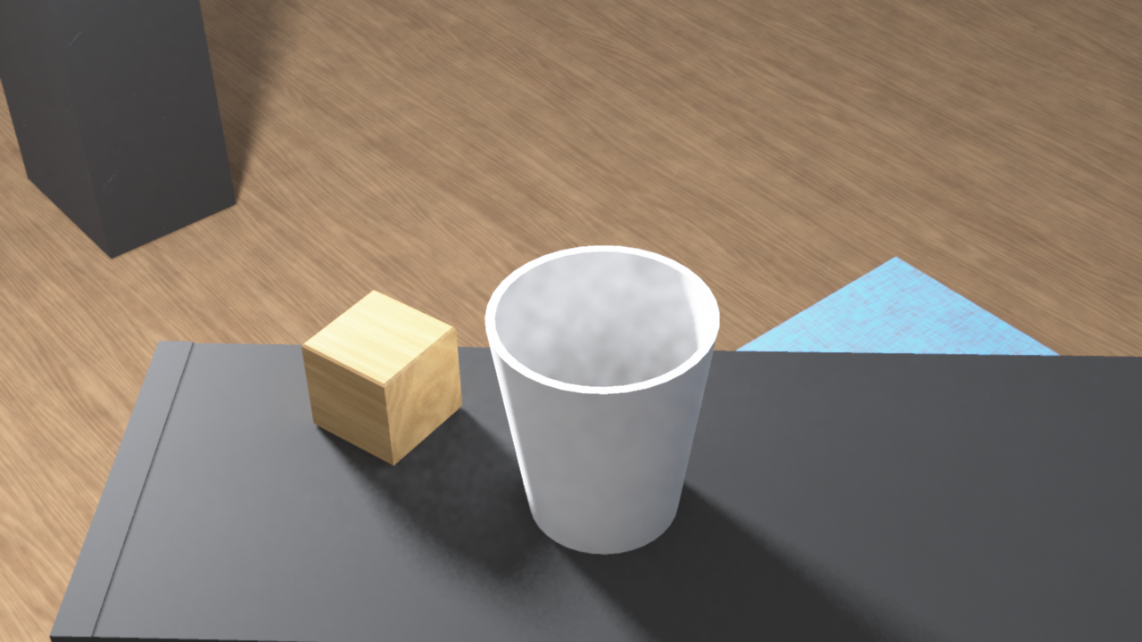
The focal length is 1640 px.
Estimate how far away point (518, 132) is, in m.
2.943
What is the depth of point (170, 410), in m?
0.649
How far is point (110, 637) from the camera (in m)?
0.560
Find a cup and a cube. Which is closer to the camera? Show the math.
Cup: at (602, 437), depth ≈ 53.7 cm
Cube: at (383, 376), depth ≈ 59.9 cm
Compare the depths: 53.7 < 59.9
Closer to the camera: cup
